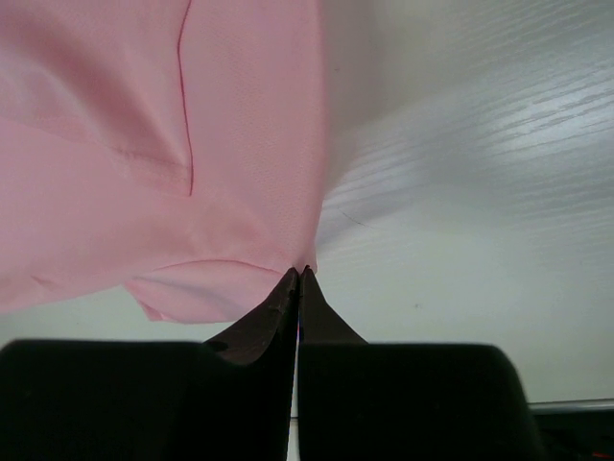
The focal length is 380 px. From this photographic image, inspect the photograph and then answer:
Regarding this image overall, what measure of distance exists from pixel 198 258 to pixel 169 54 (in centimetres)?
11.6

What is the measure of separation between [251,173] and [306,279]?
0.288ft

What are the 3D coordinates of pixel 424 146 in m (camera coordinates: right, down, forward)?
(0.052, -0.039, 0.179)

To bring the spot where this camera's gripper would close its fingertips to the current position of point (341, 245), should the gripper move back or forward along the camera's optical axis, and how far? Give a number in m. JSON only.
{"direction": "forward", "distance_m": 0.073}

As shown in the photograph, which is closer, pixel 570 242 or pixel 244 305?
pixel 570 242

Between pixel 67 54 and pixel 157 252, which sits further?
pixel 157 252

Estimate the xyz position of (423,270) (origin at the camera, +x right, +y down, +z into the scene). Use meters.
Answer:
(0.064, 0.025, 0.222)

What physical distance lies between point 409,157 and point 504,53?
0.188ft

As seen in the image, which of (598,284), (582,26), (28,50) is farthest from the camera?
(598,284)

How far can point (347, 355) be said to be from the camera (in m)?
0.033

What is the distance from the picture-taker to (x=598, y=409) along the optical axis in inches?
10.41

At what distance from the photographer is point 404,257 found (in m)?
0.219

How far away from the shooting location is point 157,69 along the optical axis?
17.8cm

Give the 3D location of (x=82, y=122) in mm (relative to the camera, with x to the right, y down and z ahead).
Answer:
(-124, -56, 199)

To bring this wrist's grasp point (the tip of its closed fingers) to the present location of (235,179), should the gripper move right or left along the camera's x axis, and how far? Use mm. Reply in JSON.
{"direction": "left", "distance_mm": 37}

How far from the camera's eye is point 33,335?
1.176 feet

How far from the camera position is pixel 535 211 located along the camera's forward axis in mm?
187

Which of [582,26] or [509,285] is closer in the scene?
[582,26]

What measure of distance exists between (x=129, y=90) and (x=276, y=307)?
150mm

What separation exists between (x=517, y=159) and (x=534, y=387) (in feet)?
0.595

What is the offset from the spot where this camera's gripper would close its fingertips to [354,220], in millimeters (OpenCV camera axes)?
(27, -23, 61)

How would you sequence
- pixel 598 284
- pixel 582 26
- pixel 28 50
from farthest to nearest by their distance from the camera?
pixel 598 284 > pixel 28 50 > pixel 582 26

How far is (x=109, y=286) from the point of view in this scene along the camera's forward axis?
0.264 metres

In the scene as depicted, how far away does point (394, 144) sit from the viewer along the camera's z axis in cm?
18.1

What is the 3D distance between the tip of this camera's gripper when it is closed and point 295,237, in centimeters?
6.4

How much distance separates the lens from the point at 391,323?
0.830 feet

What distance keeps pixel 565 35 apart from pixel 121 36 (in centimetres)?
18.9
